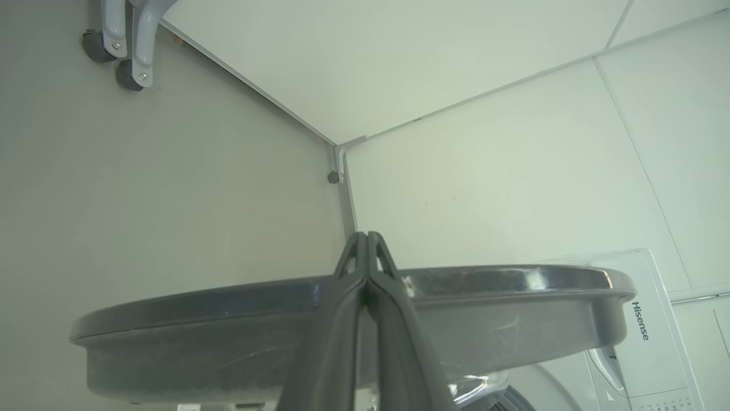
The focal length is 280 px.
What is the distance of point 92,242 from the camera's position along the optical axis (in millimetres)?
509

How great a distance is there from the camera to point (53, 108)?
514mm

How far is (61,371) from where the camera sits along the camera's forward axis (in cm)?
40.4

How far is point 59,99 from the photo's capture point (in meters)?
0.527

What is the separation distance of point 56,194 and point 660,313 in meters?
0.954

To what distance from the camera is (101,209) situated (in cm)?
54.2

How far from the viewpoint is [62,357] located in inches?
16.22

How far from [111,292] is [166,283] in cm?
11.2

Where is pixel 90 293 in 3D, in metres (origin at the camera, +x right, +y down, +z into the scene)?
(-0.491, 0.170, 0.479)

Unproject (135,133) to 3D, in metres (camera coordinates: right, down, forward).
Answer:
(-0.549, -0.156, 0.653)

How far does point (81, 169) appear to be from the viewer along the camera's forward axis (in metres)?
0.530

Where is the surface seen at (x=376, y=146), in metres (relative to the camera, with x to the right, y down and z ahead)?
(0.055, -0.237, 1.279)

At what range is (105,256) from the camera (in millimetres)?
522

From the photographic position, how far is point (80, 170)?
52.8 centimetres
